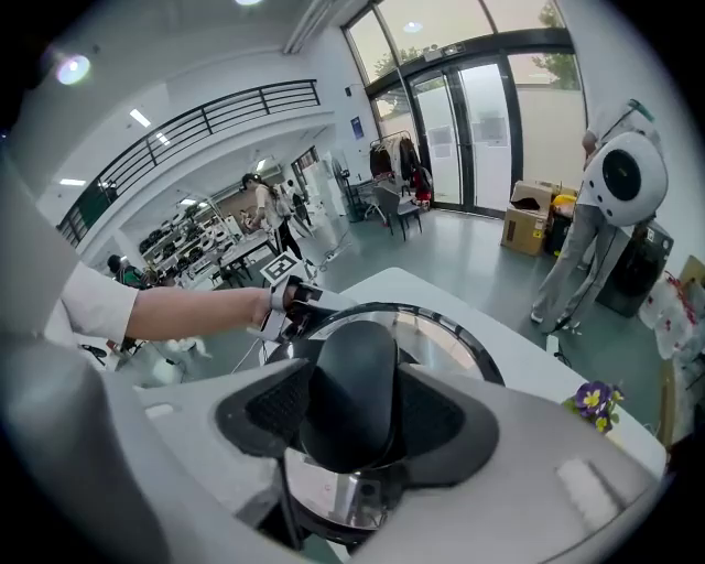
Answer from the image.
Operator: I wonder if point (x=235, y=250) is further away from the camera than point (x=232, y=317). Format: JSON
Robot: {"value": true}
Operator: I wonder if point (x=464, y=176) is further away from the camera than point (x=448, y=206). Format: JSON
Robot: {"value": false}
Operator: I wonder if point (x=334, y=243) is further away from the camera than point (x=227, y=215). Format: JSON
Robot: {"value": false}
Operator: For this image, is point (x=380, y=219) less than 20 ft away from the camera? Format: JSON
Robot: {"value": true}
